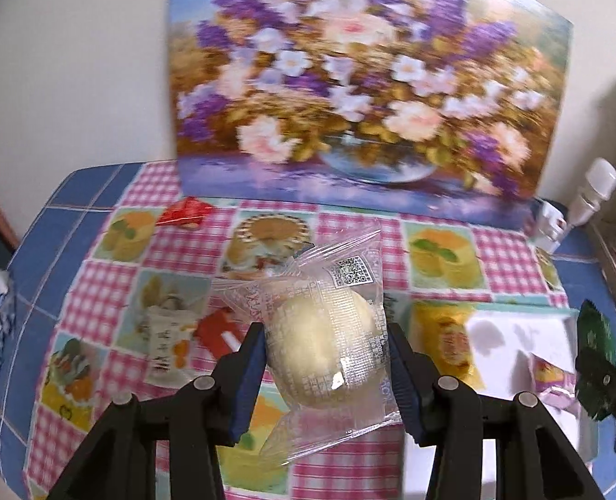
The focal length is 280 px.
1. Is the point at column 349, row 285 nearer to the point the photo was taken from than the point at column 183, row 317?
yep
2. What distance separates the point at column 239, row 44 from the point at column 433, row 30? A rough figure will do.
Measured point to point, the point at column 239, row 44 and the point at column 433, row 30 are 10 inches apart.
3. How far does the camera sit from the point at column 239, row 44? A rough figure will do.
From where the picture was taken, the point at column 239, row 44 is about 11 inches away.
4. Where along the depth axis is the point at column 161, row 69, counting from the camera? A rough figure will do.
Along the camera's viewing axis, the point at column 161, row 69 is 15 inches out.
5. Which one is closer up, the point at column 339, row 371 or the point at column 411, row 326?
Comparing the point at column 339, row 371 with the point at column 411, row 326, the nearer to the camera is the point at column 339, row 371.
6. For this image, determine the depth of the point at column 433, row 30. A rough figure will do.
In camera coordinates, the point at column 433, row 30 has a depth of 10 inches.
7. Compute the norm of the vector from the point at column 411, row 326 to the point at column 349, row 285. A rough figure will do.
The point at column 411, row 326 and the point at column 349, row 285 are 7 inches apart.
